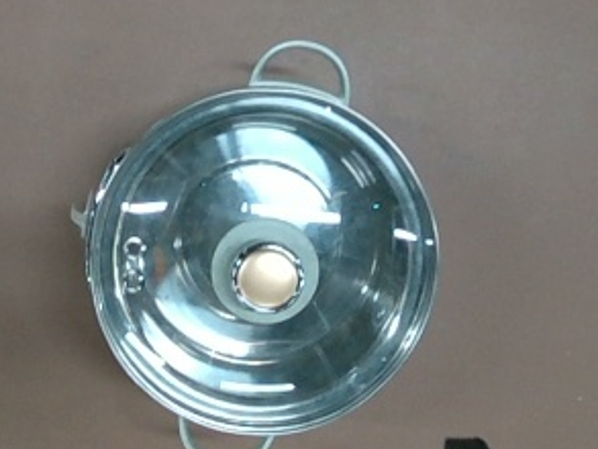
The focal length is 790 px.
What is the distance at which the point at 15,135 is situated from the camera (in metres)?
0.65

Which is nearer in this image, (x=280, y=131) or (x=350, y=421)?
(x=280, y=131)

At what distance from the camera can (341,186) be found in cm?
61.1

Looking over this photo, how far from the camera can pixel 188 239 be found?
0.60 metres

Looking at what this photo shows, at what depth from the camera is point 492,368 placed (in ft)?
2.33

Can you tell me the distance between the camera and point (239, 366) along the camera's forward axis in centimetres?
59.7

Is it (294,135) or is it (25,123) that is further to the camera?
(25,123)

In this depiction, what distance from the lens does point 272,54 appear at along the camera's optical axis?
0.66 meters

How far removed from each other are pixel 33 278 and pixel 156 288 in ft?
0.46

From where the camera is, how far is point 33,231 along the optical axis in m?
0.66

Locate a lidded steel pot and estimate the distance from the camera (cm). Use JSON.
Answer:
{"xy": [266, 266], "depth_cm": 49.7}

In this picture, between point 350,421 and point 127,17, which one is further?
point 350,421

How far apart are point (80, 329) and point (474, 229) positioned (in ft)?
1.14

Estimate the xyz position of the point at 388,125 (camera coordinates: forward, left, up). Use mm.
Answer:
(676, -76, 85)

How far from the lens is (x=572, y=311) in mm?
711

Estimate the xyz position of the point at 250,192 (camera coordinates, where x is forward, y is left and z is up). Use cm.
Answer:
(61.8, 3.9, 2.5)

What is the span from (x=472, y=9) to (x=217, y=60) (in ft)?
0.73

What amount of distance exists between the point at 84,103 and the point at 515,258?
39.3 cm
